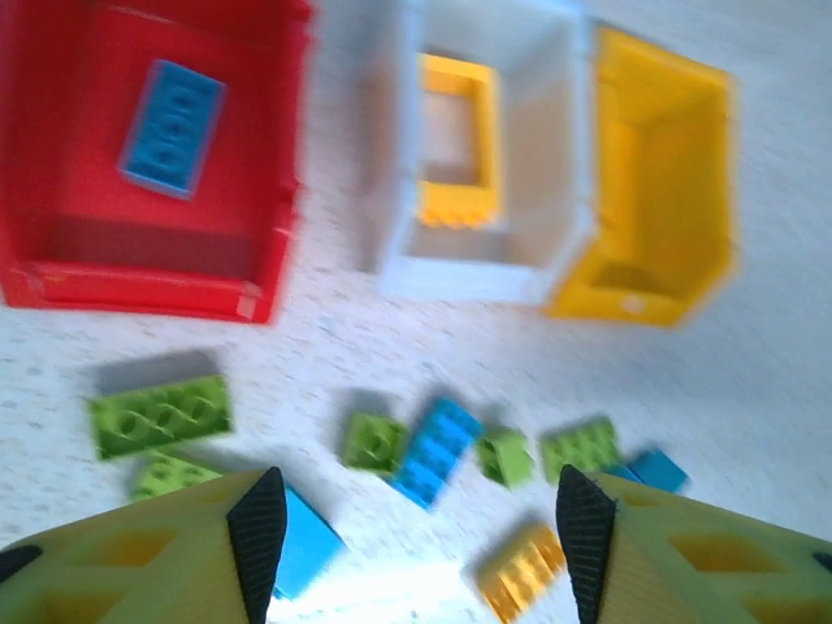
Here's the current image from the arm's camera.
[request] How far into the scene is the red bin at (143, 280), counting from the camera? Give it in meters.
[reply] 0.233 meters
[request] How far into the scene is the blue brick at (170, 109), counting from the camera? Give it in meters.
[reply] 0.260 meters
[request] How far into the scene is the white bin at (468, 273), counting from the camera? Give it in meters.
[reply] 0.301 meters
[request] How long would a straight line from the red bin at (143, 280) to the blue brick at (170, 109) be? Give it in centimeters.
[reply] 9.4 centimeters
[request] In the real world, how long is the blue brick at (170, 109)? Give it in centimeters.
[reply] 6.7 centimeters
